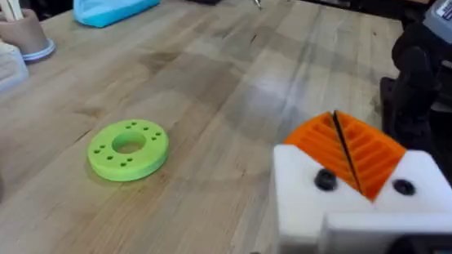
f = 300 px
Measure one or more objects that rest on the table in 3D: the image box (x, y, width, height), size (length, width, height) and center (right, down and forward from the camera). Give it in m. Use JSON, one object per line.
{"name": "green plastic ring", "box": [88, 119, 81, 62], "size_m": [0.084, 0.084, 0.020], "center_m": [-0.113, 0.029, 0.370]}

